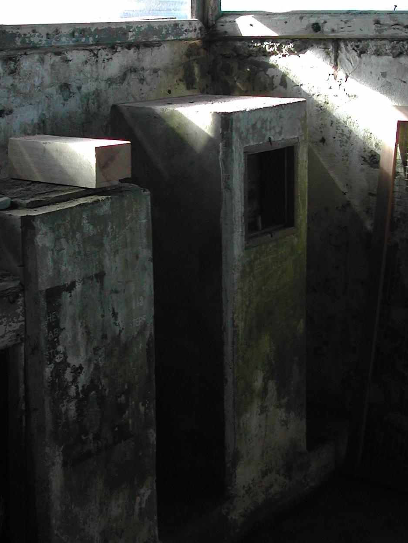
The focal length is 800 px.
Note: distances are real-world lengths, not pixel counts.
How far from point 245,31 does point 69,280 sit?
2171 millimetres

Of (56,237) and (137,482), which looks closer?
(56,237)

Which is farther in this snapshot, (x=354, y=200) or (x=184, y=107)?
(x=354, y=200)

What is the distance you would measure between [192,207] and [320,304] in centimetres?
129

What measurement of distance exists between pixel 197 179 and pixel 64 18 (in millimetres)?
935

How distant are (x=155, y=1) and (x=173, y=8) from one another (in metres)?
0.17

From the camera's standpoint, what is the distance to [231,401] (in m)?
3.35

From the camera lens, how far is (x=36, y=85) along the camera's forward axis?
320cm

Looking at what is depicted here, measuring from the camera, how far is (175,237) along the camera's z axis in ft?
10.9

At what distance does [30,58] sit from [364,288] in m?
2.02

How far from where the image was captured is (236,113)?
10.2 ft

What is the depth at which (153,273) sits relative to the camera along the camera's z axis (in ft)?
10.8

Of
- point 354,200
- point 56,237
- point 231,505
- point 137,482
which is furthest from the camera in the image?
point 354,200

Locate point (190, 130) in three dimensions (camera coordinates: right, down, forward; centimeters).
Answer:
(-6, -56, 317)

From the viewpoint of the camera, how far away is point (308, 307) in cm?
430

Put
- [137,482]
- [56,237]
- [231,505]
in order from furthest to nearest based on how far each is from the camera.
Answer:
[231,505] > [137,482] > [56,237]

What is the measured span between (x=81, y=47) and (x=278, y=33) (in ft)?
3.80

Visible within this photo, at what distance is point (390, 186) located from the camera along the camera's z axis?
12.5 ft

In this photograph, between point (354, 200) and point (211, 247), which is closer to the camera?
point (211, 247)

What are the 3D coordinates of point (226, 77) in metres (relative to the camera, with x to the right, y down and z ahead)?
(0.12, -1.04, 4.23)

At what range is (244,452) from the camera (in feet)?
11.4

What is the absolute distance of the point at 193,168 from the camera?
10.5 feet

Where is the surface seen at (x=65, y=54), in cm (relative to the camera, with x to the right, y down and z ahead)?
(-58, -91, 331)
